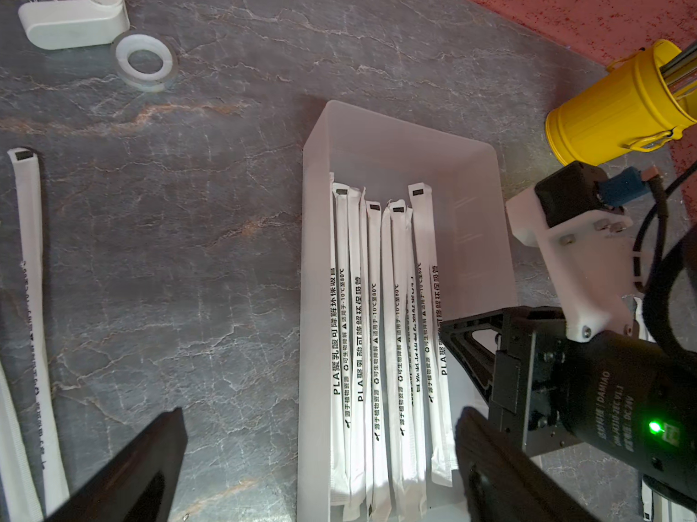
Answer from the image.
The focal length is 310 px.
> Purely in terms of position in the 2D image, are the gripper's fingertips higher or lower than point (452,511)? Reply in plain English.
In the 2D image, the gripper's fingertips appear higher than point (452,511).
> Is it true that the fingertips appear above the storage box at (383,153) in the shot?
No.
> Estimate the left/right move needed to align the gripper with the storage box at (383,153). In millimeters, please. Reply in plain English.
The left/right gap between the gripper fingers and the storage box measures 64mm to the right.
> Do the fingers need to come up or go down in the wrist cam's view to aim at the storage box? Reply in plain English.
For the jaws to point directly at the storage box, the camera frame direction is up.
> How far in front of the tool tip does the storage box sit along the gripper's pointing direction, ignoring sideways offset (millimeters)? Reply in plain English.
Along where the gripper points, the separation between its tips and the storage box is 242mm.
